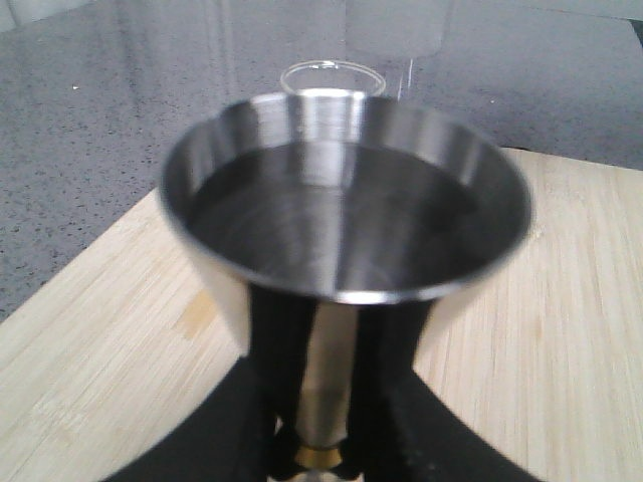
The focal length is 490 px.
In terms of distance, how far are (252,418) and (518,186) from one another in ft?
0.173

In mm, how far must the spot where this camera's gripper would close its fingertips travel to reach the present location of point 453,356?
86

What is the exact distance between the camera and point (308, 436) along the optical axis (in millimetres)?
90

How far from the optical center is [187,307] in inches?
7.77

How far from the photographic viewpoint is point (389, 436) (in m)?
0.073

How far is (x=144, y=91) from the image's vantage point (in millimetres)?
407

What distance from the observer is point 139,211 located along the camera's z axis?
0.245m

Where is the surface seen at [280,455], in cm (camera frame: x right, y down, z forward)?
(-0.7, 4.2, 8.9)

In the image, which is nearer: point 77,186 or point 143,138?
point 77,186

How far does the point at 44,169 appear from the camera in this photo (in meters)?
0.309

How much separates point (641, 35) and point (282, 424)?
26.98 inches

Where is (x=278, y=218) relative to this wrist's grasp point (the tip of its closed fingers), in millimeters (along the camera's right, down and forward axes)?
(-8, -34, -15)

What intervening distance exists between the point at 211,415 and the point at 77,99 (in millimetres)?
381

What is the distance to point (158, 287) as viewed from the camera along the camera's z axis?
8.08 inches

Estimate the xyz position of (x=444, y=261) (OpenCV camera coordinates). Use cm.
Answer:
(2.3, 0.8, 9.2)

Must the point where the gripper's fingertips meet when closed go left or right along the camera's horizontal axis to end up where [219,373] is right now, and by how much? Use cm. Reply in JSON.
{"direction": "left", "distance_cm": 3.6}

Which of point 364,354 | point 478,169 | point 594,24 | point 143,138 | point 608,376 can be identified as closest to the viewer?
point 364,354

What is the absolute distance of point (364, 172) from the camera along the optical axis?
0.328 feet

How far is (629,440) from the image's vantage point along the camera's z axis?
16.1 cm

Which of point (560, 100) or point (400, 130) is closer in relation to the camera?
point (400, 130)

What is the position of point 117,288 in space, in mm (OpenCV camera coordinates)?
(-84, 28, 203)

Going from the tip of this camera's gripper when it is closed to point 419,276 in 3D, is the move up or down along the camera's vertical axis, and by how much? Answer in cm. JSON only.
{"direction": "up", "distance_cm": 2.2}

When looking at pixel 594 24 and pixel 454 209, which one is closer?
pixel 454 209

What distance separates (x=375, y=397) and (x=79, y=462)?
11.3cm

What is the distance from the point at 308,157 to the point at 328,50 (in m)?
0.439

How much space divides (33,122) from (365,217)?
343 millimetres

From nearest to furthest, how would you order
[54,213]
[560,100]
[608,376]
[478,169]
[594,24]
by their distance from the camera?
[478,169], [608,376], [54,213], [560,100], [594,24]
